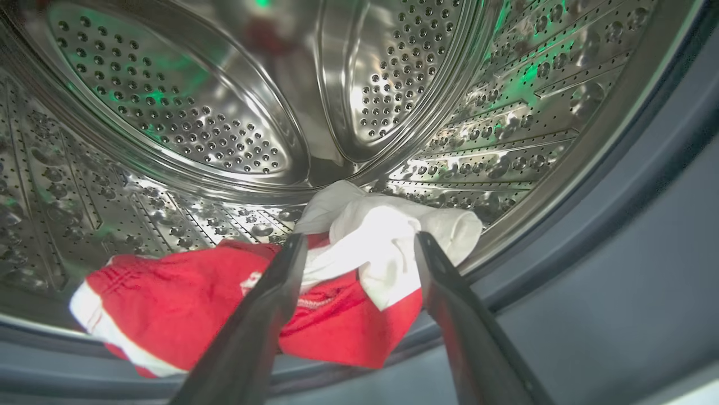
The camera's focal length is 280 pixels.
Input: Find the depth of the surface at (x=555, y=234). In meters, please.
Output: 0.16 meters
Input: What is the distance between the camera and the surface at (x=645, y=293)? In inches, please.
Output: 5 inches
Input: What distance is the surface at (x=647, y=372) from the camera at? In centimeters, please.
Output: 11 centimeters
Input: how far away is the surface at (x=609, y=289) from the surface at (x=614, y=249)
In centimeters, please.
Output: 2 centimeters
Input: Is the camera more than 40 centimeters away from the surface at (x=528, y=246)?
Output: no
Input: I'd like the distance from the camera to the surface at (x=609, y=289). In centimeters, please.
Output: 13 centimeters
